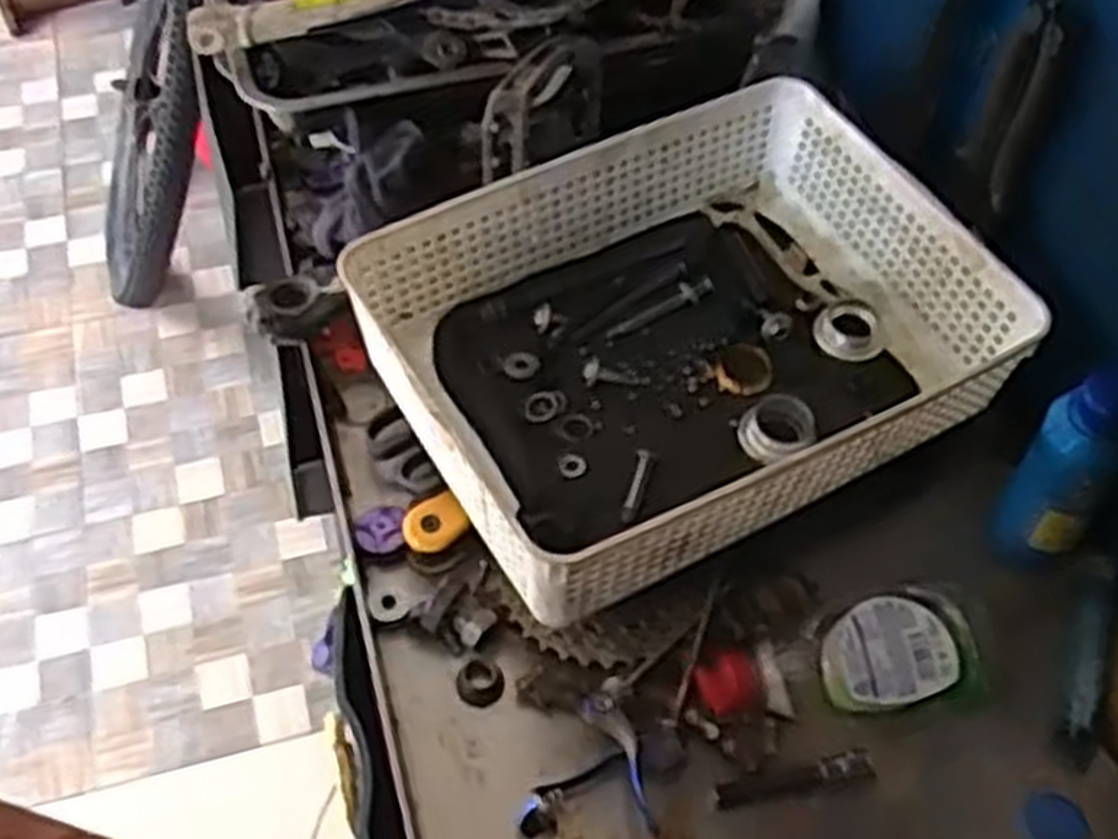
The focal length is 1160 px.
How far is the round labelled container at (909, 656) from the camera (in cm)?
62.6
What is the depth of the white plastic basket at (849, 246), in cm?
67.8
